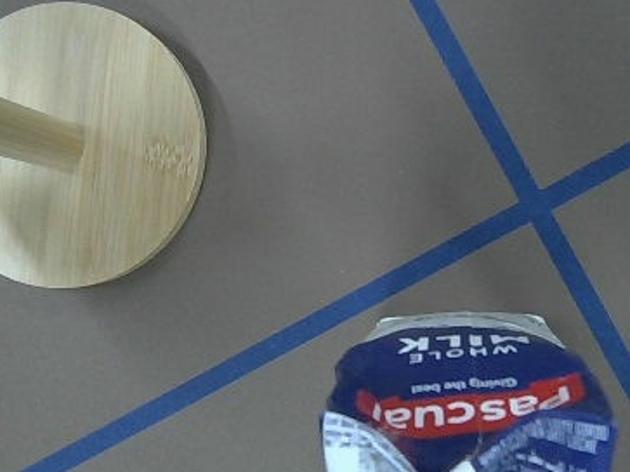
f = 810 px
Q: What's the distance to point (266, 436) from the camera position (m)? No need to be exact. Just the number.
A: 0.36
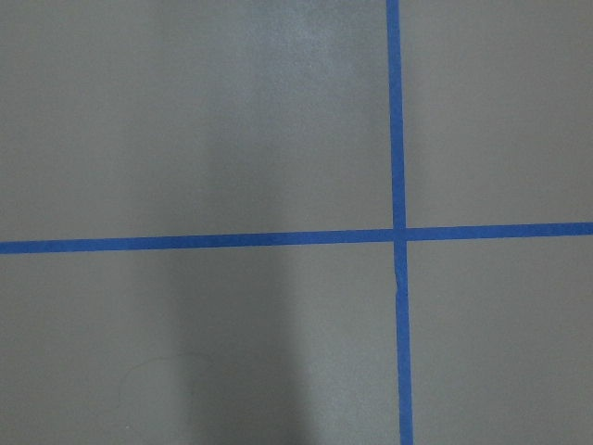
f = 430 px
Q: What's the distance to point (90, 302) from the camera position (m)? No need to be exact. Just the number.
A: 0.35
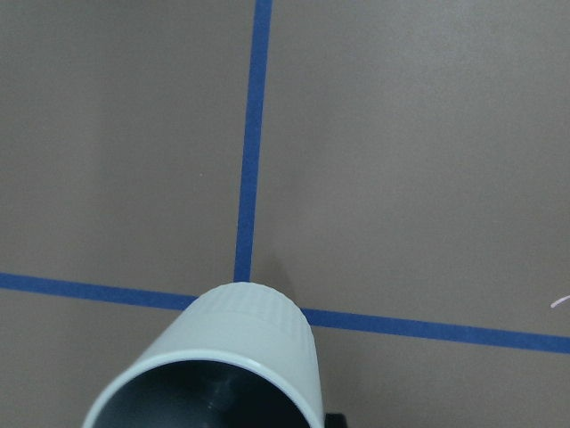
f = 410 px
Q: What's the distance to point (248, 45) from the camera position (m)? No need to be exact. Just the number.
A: 0.24
